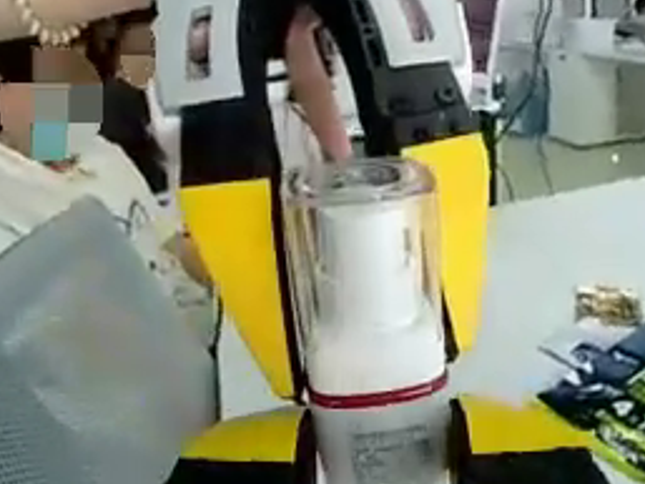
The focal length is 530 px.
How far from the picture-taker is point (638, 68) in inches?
126.86

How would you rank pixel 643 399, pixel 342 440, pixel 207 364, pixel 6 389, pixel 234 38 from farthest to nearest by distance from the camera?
pixel 207 364, pixel 643 399, pixel 6 389, pixel 234 38, pixel 342 440

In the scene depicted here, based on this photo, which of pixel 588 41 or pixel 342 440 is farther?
pixel 588 41

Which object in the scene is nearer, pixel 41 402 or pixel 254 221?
pixel 254 221

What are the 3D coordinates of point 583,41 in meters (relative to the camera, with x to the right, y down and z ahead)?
(1.835, -1.395, 3.229)

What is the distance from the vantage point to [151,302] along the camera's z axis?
0.410 meters

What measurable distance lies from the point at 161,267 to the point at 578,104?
3430 mm

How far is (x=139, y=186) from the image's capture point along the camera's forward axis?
90.7 centimetres

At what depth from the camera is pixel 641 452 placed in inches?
10.89

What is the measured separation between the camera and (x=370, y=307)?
98mm

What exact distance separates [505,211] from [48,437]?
2.059ft

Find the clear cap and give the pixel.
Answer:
(362, 247)

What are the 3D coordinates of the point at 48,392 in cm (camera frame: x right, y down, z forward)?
(-15.9, 9.1, 27.1)

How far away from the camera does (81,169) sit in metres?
0.822

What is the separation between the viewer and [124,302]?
378mm

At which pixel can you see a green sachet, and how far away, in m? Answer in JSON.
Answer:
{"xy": [643, 394], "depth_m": 0.322}

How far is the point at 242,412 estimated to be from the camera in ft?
1.261

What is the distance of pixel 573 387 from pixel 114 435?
1.034ft

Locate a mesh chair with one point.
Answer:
(16, 447)

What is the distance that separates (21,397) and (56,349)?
4.9 centimetres
